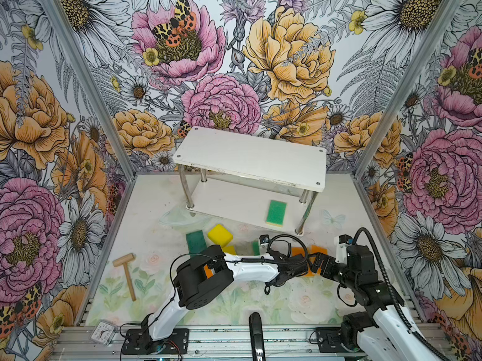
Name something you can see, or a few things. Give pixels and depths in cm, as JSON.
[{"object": "aluminium front rail", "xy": [146, 352], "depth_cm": 66.3}, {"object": "small white alarm clock", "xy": [103, 332], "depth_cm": 75.4}, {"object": "small wooden mallet", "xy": [118, 261], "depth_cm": 91.4}, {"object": "black stapler", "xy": [255, 320], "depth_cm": 76.4}]
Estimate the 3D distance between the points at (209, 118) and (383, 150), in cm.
80.4
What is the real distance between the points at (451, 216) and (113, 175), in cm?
132.2
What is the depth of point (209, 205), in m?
1.03
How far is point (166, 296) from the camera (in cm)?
84.4
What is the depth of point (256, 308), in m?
0.82
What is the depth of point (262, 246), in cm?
83.6
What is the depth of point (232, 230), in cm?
102.4
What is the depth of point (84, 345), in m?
0.76
